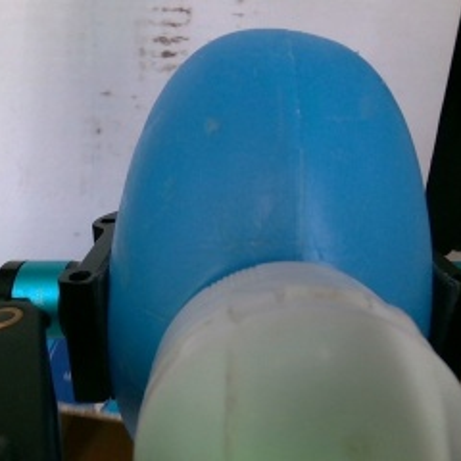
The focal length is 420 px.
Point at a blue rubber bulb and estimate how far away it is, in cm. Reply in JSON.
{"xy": [275, 177], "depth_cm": 8.5}
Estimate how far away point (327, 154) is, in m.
0.088
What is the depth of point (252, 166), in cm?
8.6
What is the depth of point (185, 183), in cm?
8.8
